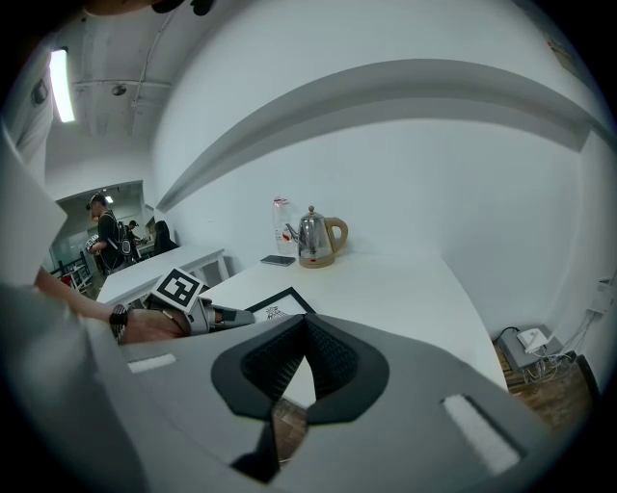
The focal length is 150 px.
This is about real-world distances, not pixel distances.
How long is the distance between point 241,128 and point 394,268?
0.981 metres

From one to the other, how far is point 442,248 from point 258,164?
3.335ft

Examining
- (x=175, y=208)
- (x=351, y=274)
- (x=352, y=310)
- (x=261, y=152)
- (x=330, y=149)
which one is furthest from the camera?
(x=175, y=208)

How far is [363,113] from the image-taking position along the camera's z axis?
1.489ft

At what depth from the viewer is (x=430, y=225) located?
47.9cm

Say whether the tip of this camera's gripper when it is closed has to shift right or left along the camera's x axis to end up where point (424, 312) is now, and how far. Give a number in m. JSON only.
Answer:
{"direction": "right", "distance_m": 0.271}

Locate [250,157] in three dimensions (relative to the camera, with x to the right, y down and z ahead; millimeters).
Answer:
(-365, -535, 786)

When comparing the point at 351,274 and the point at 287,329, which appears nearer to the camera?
the point at 287,329

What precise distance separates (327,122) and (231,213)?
88.2cm

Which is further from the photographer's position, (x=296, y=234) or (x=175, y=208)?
(x=175, y=208)

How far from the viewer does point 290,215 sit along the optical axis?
77.5 cm

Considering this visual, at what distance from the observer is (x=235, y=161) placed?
0.851 m

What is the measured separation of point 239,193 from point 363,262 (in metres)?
0.890

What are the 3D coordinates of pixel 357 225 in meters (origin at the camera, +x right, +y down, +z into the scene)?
(0.212, -0.081, 0.627)

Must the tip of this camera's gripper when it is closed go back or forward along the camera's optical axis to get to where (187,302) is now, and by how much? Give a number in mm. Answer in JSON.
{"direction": "forward", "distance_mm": 67}

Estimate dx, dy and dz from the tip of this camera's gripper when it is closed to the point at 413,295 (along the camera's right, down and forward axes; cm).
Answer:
(28.3, 8.3, 22.2)

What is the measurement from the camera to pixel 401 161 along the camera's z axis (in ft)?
1.508

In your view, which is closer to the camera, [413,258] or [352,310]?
[352,310]

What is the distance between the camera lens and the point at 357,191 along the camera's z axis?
580 millimetres

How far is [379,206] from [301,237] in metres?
0.347

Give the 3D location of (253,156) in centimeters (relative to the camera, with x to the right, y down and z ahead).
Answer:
(-34.0, -53.0, 77.2)

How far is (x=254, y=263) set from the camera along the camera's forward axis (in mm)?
1070

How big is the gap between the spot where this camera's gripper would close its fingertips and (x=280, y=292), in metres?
0.363

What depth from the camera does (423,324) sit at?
0.778 ft

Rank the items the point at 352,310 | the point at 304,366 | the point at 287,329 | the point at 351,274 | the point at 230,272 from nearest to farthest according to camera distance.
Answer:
the point at 287,329, the point at 304,366, the point at 352,310, the point at 351,274, the point at 230,272

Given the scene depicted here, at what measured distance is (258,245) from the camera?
0.975m

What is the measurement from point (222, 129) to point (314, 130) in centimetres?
53.2
